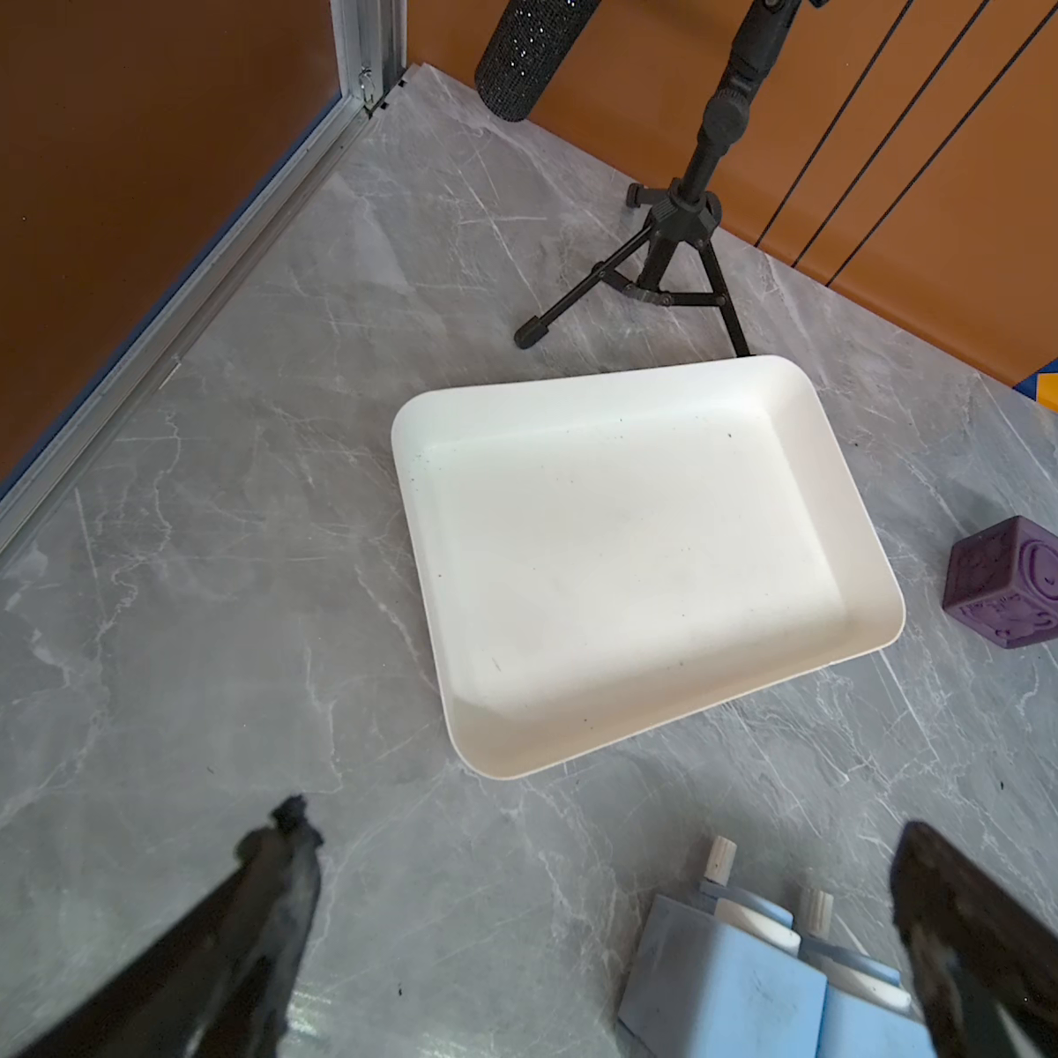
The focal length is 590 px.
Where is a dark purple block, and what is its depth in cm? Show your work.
Location: (1014, 570)
Endpoints: (1010, 648), (1018, 517)
Apparent span = √((1018 - 1010)² + (648 - 517)²) = 131 px
Real span ≈ 8.9 cm
Distance from the camera = focal length × real span / apparent span = 590 × 8.9 / 131 = 40.1 cm
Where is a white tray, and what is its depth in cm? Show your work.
Location: (650, 553)
Endpoints: (424, 602), (840, 453)
Apparent span = √((840 - 424)² + (602 - 453)²) = 442 px
Real span ≈ 27.2 cm
Distance from the camera = focal length × real span / apparent span = 590 × 27.2 / 442 = 36.3 cm
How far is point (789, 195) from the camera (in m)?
0.489
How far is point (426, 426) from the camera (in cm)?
33.3
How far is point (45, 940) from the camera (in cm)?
23.0
